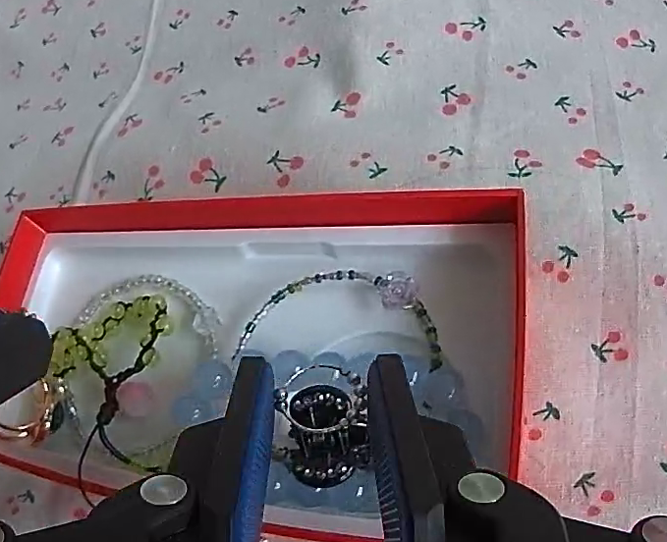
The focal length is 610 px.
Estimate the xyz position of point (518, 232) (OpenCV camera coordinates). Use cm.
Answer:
(4.7, -0.9, 15.0)

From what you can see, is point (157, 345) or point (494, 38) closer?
point (157, 345)

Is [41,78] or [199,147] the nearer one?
[199,147]

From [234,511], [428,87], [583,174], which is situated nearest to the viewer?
[234,511]

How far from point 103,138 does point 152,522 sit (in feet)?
0.80

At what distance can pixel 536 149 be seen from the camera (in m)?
0.22

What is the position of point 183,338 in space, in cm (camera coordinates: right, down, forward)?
(-4.6, 2.1, 18.1)

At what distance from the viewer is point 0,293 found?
0.639 feet

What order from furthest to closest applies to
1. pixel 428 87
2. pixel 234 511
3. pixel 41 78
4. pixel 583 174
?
pixel 41 78, pixel 428 87, pixel 583 174, pixel 234 511

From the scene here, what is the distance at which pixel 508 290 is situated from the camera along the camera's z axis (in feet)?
0.51

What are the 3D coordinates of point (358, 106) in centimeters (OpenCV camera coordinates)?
(1.1, -6.9, 24.9)

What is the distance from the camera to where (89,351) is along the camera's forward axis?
183 millimetres

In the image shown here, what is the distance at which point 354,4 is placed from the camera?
0.27 metres

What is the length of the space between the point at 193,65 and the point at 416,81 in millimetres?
121

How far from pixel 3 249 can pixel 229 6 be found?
174mm

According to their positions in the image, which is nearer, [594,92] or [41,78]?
[594,92]

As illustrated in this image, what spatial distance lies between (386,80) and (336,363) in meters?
0.14

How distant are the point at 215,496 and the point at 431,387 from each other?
0.264 feet

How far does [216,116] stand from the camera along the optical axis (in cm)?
26.4

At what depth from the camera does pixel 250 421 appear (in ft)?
0.32

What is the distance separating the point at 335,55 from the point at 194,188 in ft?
0.29

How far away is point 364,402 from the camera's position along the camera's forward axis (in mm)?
150

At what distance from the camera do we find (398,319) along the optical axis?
0.17 m
